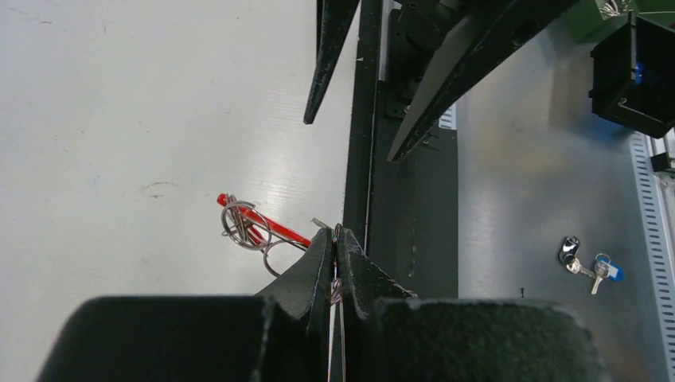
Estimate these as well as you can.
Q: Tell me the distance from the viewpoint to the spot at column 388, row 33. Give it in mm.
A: 549 millimeters
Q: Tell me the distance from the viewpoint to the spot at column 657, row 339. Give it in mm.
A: 509 millimeters
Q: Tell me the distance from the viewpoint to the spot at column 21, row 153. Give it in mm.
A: 395 millimeters
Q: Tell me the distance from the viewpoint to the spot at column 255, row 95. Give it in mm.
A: 474 millimeters
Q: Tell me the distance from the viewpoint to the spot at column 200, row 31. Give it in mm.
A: 482 millimeters
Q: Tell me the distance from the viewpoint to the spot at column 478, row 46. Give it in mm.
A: 135 millimeters
